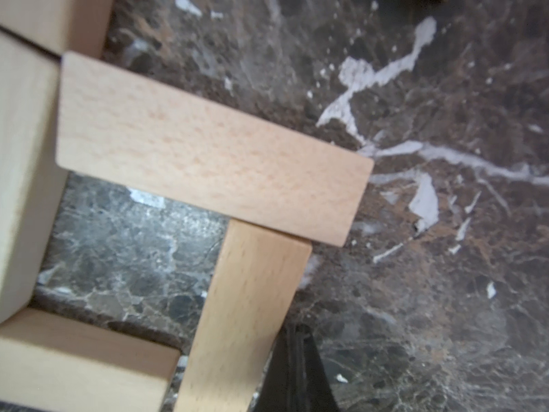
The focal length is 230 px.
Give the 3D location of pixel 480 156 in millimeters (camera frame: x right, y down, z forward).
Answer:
(79, -18, 82)

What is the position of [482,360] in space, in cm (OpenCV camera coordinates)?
(10.6, 7.4, 10.9)

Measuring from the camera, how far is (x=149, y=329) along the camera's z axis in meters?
0.106

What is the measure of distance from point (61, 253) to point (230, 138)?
0.083 meters

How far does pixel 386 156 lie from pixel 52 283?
140 mm

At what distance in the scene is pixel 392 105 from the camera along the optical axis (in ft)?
0.257

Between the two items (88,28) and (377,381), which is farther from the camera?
(377,381)

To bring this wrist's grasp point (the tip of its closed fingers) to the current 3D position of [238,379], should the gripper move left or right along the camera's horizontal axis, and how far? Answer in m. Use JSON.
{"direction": "left", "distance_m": 0.022}

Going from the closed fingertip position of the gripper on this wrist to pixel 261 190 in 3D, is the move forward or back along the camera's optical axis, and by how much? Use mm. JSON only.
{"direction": "back", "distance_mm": 23}

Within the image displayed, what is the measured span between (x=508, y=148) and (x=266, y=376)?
115 millimetres

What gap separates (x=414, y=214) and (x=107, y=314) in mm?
135

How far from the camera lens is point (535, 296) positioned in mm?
98

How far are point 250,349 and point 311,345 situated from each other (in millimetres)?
24

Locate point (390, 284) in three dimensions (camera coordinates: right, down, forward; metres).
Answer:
(0.051, 0.032, 0.097)

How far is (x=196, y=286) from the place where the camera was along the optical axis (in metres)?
0.099

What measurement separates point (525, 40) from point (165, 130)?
12.1cm

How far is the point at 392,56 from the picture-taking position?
74 millimetres

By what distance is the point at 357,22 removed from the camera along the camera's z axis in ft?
0.236

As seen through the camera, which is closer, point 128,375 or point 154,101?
point 154,101

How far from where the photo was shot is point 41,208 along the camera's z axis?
0.083m

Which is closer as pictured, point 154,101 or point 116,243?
point 154,101

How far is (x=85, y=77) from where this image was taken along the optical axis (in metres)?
0.065

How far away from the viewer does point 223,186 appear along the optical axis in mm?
72

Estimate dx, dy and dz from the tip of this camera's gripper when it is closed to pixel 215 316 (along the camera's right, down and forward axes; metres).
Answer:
(-0.030, -0.014, -0.010)

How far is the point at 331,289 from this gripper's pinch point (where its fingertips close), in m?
0.024
